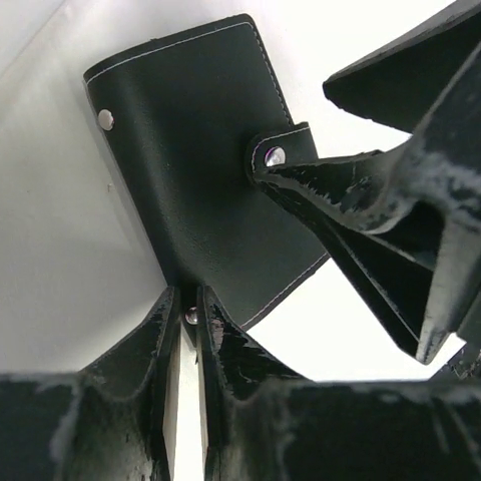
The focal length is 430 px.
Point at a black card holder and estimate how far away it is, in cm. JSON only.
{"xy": [188, 92], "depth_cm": 15.0}
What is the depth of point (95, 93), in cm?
14.0
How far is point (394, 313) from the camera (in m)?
0.126
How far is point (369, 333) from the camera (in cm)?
21.7
